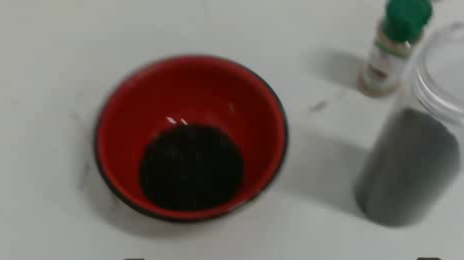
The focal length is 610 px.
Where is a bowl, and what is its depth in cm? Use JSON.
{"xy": [193, 135], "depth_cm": 53.4}
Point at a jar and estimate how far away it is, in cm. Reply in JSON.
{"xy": [427, 139], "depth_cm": 38.1}
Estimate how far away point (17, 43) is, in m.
0.600
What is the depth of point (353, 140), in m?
0.536
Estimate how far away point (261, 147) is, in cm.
50.2
